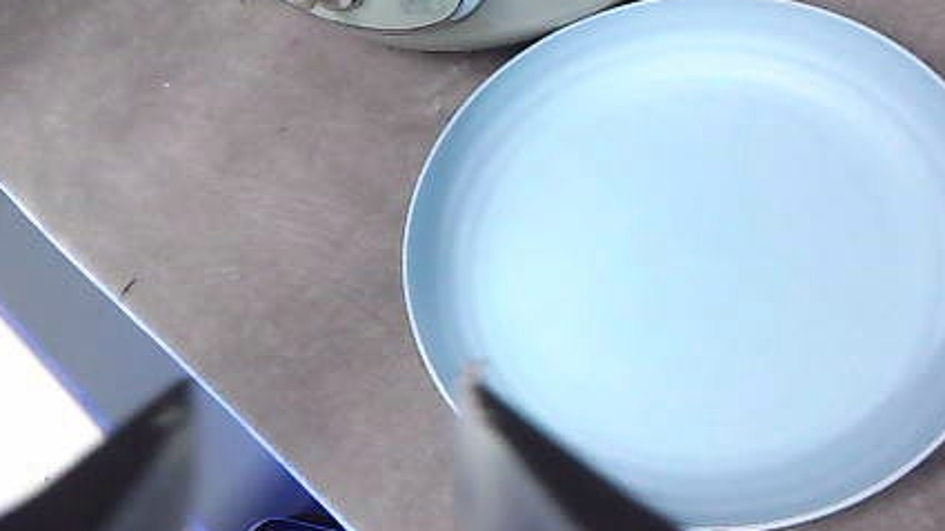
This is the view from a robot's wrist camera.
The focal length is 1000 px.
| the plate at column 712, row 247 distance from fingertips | 0.27 m |
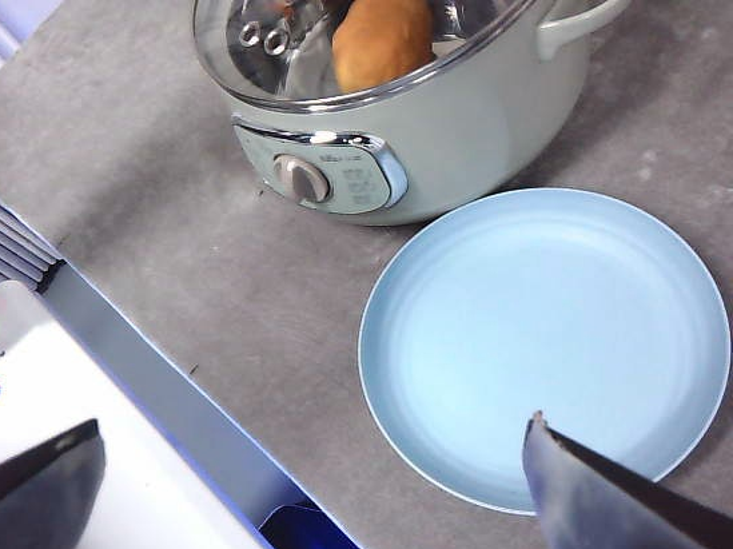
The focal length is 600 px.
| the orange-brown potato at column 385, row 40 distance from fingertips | 0.32 m |
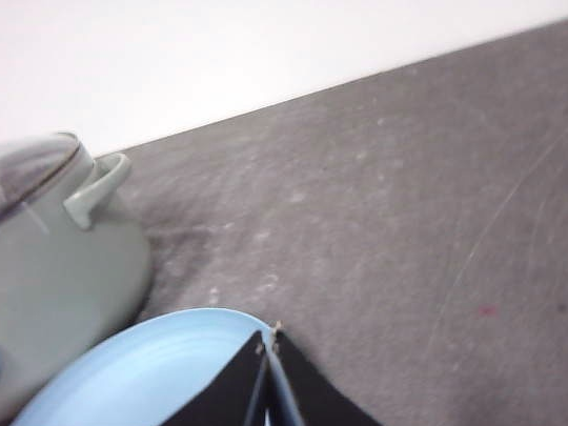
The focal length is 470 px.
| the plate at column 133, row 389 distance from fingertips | 0.23 m |
